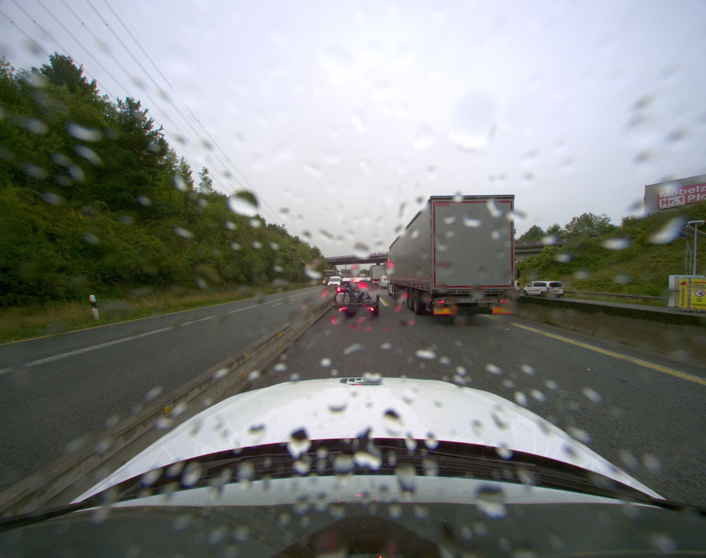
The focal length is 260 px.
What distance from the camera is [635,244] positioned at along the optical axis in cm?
3644

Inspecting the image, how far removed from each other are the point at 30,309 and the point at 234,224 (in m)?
25.3

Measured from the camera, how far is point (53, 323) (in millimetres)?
8327

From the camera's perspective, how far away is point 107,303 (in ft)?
41.5

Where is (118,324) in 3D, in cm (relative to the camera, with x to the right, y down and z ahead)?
(-839, 162, 925)

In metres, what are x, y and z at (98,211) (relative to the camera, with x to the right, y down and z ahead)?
(-18.32, -4.60, 18.67)

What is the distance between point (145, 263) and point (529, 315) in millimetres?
18736

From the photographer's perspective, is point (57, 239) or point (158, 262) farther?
point (158, 262)

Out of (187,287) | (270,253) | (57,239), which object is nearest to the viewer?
(57,239)

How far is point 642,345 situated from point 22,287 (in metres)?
19.0

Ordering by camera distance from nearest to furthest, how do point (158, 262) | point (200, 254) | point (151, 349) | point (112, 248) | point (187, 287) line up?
point (151, 349), point (112, 248), point (158, 262), point (187, 287), point (200, 254)

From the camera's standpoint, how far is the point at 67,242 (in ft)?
38.4

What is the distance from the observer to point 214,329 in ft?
26.8

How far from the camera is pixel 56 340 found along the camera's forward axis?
6820 mm

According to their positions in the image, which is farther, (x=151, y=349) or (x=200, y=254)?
(x=200, y=254)

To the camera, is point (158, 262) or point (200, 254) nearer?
point (158, 262)

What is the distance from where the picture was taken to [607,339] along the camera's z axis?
629 centimetres

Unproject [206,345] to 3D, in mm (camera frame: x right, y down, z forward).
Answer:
(-3590, 1573, 6241)

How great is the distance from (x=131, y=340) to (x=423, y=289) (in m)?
8.04

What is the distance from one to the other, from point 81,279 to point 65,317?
382 centimetres

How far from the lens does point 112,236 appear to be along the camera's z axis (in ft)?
43.0

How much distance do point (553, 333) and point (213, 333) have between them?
30.6ft

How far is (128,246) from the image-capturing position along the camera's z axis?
1450 centimetres
